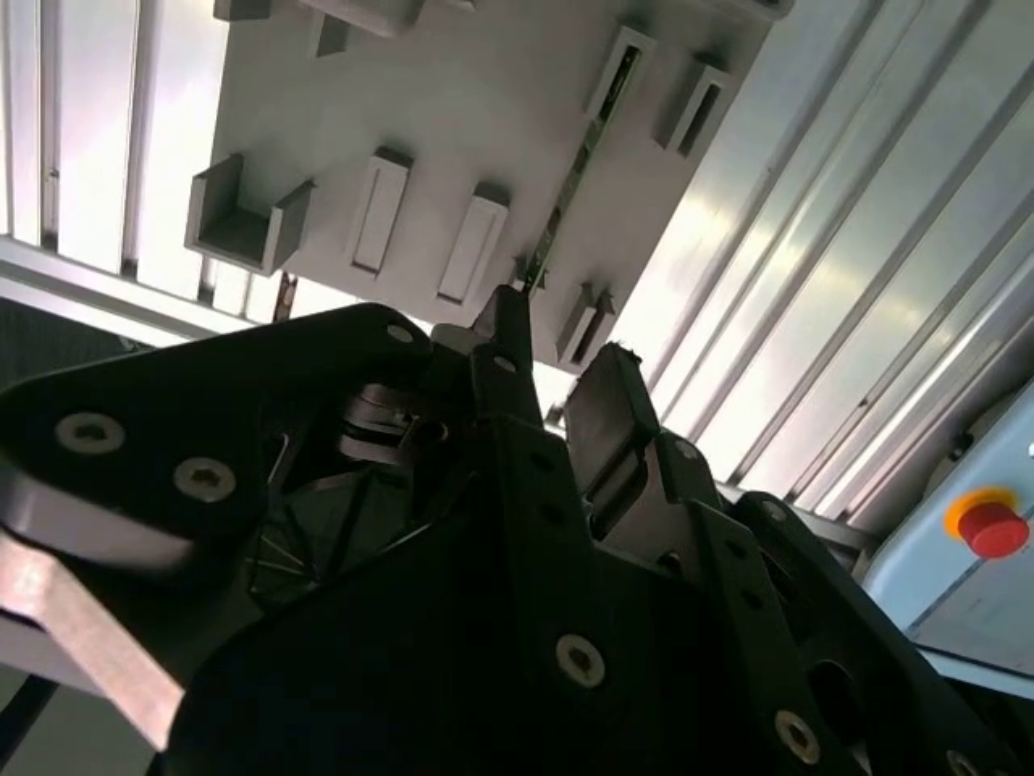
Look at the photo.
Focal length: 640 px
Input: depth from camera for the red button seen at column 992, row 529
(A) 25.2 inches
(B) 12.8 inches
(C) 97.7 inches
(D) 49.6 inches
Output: (B)
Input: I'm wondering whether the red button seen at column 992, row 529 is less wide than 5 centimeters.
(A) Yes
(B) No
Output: (A)
